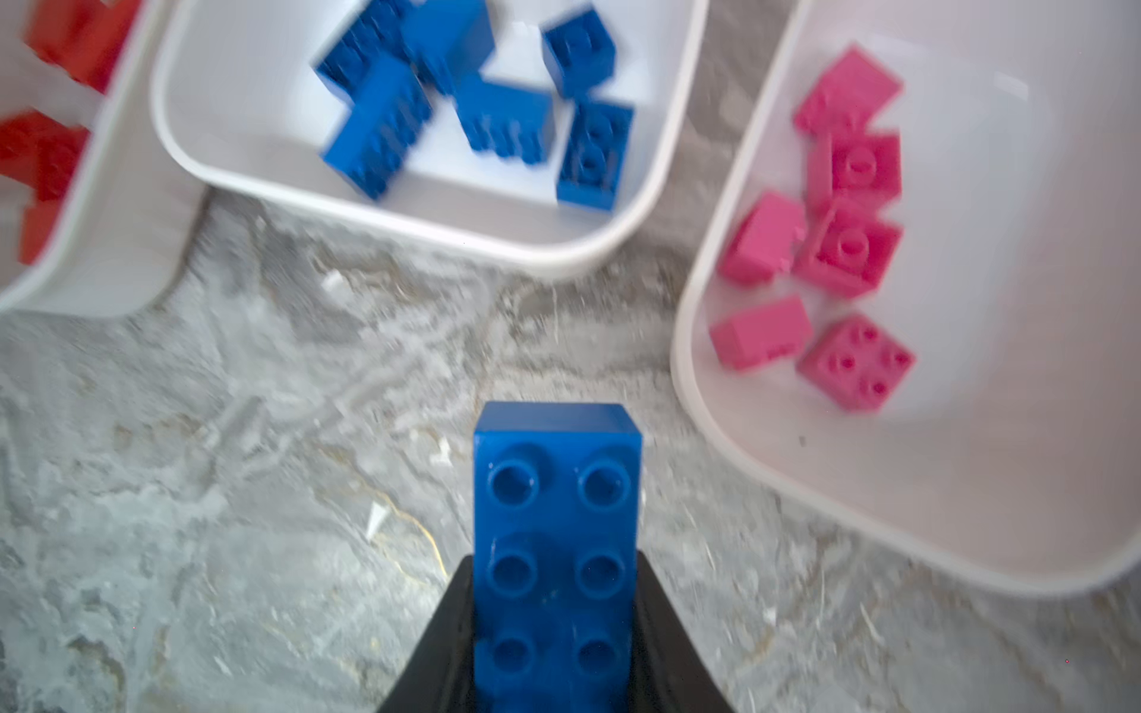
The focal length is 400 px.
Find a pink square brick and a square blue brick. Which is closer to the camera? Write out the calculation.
Pink square brick: at (766, 333), depth ≈ 17.7 cm
Square blue brick: at (592, 161), depth ≈ 20.5 cm
Comparison: 17.7 < 20.5
Answer: pink square brick
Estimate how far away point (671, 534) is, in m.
0.20
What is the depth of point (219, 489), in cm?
23.0
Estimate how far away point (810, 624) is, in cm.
19.0
